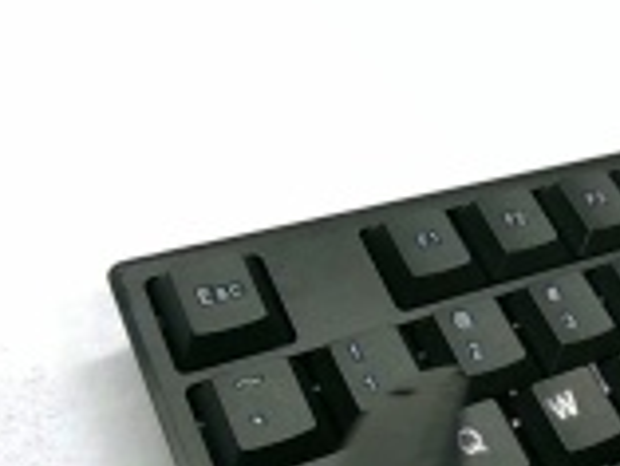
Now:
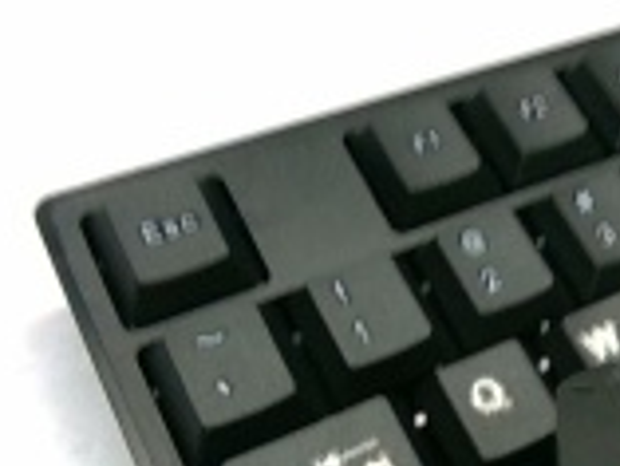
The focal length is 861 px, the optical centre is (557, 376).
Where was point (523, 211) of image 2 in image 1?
[503, 298]
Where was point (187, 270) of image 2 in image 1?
[232, 327]
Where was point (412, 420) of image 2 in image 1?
hidden
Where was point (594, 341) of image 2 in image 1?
[557, 405]
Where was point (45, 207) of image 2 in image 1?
[116, 269]
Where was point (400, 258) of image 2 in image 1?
[403, 329]
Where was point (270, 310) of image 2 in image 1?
[296, 362]
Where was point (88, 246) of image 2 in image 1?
[151, 303]
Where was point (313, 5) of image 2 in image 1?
[333, 125]
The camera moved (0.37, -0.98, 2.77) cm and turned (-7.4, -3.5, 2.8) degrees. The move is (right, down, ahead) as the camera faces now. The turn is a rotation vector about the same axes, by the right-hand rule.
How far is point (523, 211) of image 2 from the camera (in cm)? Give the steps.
In image 1: (503, 298)
Lens distortion: small
Without the rotation = (503, 298) rotated by (7.4, 3.5, -2.8) degrees = (549, 186)
Disparity in x = 549 - 523 = 26 px
Pixels from centre = 549 - 557 = -8 px
Depth = (focal length * move right - pixels from centre * move ahead) / disparity = (861 * 0.37 - (-8) * 2.77) / 26 = (318.57 - (-22.16)) / 26 = 340.73 / 26 = 13.1 cm
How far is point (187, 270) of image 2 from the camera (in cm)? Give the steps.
In image 1: (232, 327)
Lens distortion: small
Without the rotation = (232, 327) rotated by (7.4, 3.5, -2.8) degrees = (282, 231)
Disparity in x = 282 - 187 = 95 px
Pixels from centre = 282 - 557 = -275 px
Depth = (focal length * move right - pixels from centre * move ahead) / disparity = (861 * 0.37 - (-275) * 2.77) / 95 = (318.57 - (-761.75)) / 95 = 1080.32 / 95 = 11.4 cm
